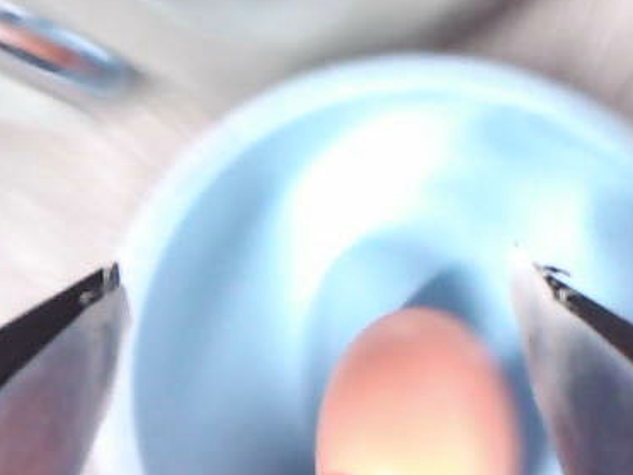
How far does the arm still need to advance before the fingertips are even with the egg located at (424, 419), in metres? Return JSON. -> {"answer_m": 0.009}
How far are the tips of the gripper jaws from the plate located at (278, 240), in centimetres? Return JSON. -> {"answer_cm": 4.1}
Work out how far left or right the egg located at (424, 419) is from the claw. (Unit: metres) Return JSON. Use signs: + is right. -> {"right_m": 0.020}
